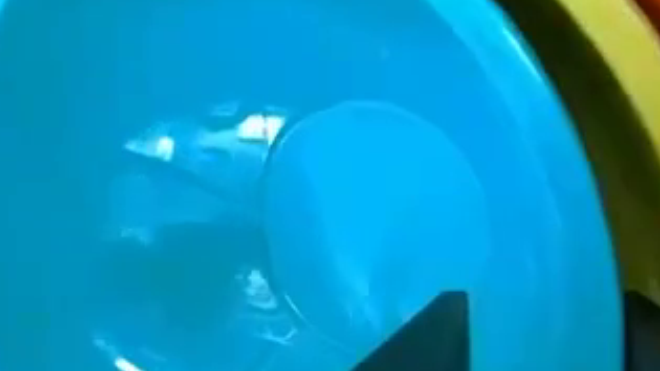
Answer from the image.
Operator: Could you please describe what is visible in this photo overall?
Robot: The view is a close-up looking down into a shiny blue bowl, with bright reflections on its inner wall and a round flat base. A yellow curved object, with a bit of red or orange beyond it, shows at the right. Dark shapes, which are probably parts of the gripper, appear along the bottom edge.
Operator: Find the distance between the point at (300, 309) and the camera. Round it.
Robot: around 15 centimeters
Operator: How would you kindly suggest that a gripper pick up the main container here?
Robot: Placing one finger inside the rim and the other outside, then closing gently on the wall, should work well.
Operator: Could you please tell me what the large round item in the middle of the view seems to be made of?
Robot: It seems to be made of smooth, glossy plastic.
